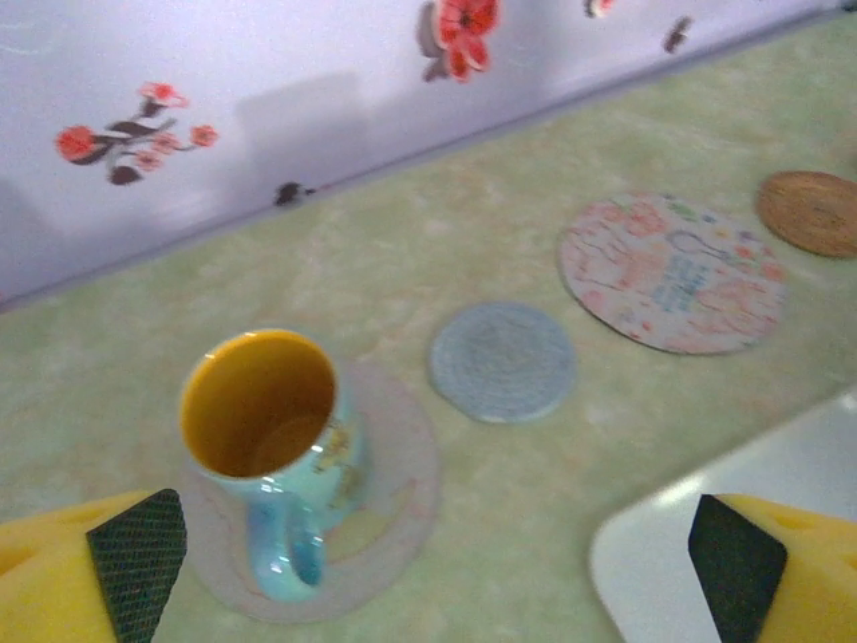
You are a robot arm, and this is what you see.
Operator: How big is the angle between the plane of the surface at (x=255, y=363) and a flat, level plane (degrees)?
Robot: approximately 86°
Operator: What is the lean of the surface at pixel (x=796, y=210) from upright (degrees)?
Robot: approximately 89°
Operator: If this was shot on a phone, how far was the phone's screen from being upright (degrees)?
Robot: approximately 56°
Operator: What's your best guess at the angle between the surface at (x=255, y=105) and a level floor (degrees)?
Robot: approximately 89°
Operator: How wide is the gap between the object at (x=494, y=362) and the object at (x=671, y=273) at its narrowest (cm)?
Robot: approximately 3.5 cm
